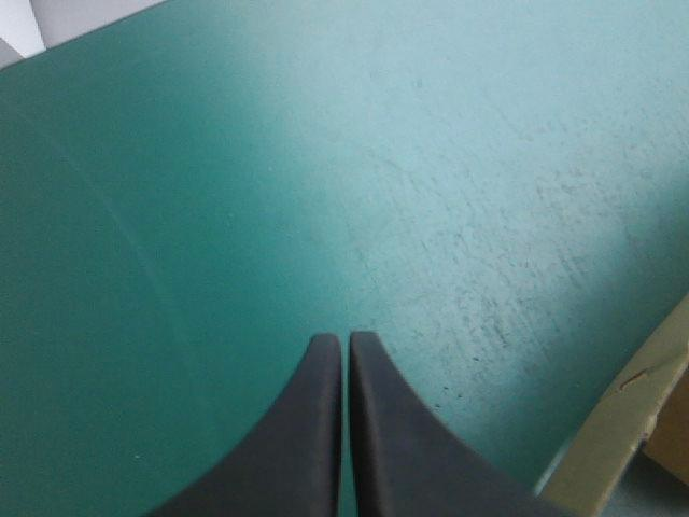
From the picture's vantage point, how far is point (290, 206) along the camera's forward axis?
42.0 cm

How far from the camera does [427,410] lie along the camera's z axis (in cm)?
8.4

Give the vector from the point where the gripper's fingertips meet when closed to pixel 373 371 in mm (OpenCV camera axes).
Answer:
(4, -6, -24)

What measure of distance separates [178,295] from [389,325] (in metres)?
0.163

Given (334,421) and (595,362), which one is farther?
(595,362)

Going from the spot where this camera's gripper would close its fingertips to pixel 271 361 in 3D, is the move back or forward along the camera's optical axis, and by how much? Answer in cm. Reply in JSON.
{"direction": "forward", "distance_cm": 26.8}

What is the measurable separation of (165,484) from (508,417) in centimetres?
24.0

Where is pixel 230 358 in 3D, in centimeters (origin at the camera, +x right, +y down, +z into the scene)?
(-8.0, 9.3, 39.2)

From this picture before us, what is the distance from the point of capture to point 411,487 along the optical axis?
0.063 meters

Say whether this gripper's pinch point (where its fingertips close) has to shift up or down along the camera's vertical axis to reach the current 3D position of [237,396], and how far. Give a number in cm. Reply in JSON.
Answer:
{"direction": "down", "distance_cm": 8.7}

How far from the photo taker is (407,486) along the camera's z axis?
0.063m

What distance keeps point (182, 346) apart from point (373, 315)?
14.4 centimetres

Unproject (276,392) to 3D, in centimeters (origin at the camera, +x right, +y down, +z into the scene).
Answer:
(-4.6, 11.5, 38.2)

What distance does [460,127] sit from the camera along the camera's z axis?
42.3 cm

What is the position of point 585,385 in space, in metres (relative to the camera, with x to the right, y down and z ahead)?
(0.164, 0.103, 0.361)

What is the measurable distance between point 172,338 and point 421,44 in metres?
0.310

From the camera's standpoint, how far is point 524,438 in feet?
1.166

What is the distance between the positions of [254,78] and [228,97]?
1.09 inches

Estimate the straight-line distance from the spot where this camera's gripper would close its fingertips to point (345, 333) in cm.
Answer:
27.1

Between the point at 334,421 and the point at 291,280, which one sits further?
the point at 291,280

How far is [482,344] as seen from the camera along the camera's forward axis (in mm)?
376

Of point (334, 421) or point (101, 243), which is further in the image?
point (101, 243)

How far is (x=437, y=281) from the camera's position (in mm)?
391

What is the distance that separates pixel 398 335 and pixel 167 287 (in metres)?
0.181

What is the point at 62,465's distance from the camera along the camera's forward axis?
0.384 metres
